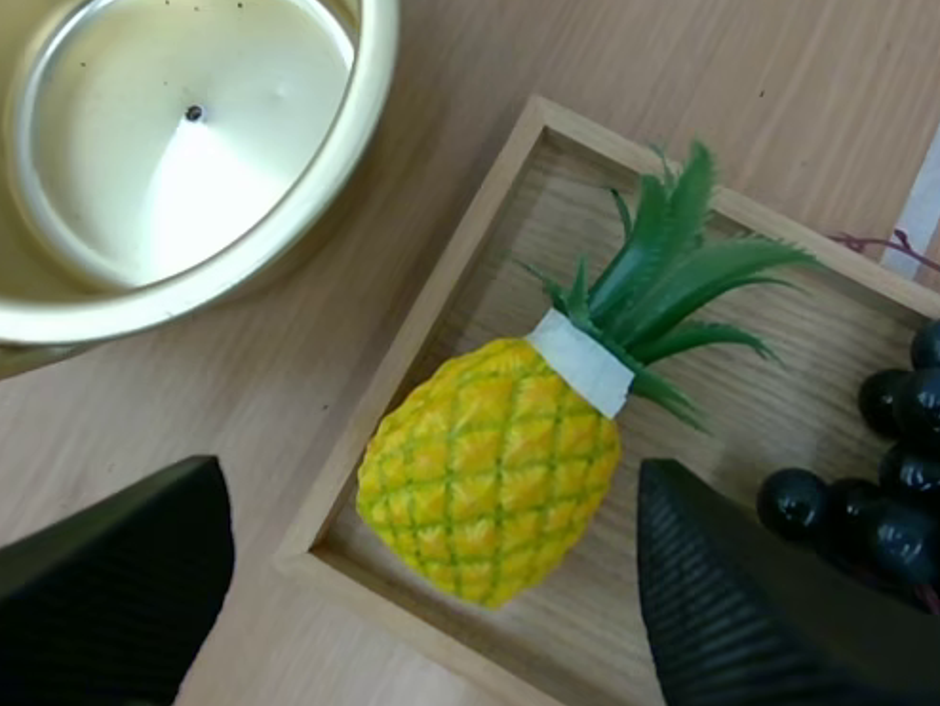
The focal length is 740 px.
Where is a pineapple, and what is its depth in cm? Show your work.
Location: (488, 470)
Opposite edges: (401, 557), (730, 240)
Apparent size = √((730 − 401)² + (557 − 240)²) = 457 px
Physical size ≈ 11.3 cm
Distance = focal length × physical size / apparent size = 740 × 11.3 / 457 = 18.3 cm
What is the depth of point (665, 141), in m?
0.254
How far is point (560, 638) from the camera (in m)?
0.220
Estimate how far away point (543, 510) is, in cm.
17.5
